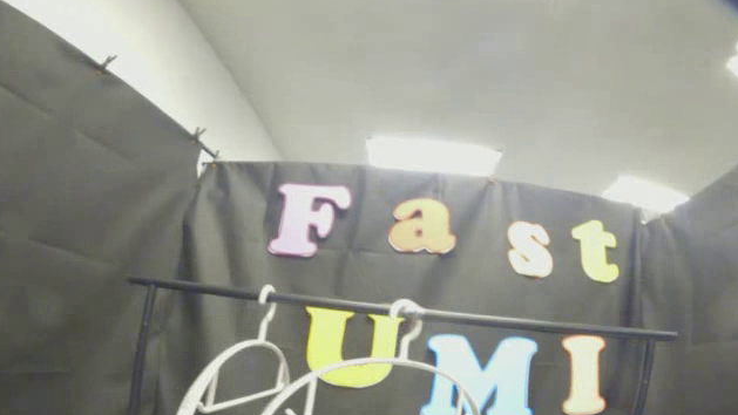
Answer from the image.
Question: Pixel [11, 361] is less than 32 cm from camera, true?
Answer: Nope

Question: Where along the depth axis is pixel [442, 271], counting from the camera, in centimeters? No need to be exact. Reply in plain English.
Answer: The depth of pixel [442, 271] is 130 cm.

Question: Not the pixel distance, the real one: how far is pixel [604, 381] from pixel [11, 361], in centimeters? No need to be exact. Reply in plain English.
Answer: As the crow flies, pixel [604, 381] to pixel [11, 361] is 181 cm.

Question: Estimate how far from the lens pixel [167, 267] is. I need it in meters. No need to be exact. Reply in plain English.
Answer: From where the picture was taken, pixel [167, 267] is about 1.25 m away.

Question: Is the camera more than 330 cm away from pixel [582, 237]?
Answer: Nope

